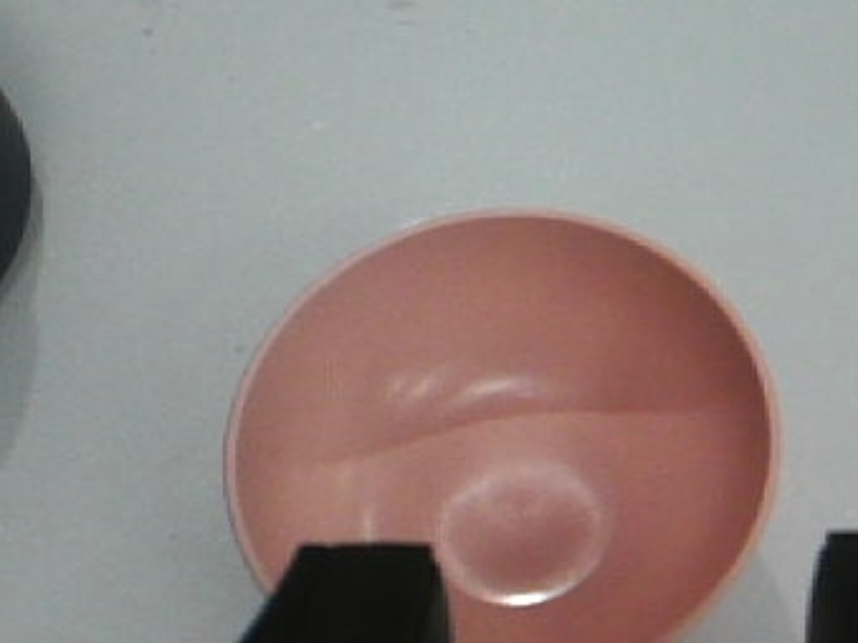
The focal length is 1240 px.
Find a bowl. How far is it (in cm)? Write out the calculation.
Pixel: (520, 393)
Edge pixels: (280, 317), (740, 568)
Apparent size = √((740 - 280)² + (568 - 317)²) = 524 px
Actual size ≈ 13.4 cm
Distance = focal length × actual size / apparent size = 1240 × 13.4 / 524 = 31.7 cm
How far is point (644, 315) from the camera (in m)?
0.336
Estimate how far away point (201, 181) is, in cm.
42.7
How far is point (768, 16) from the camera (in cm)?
46.7
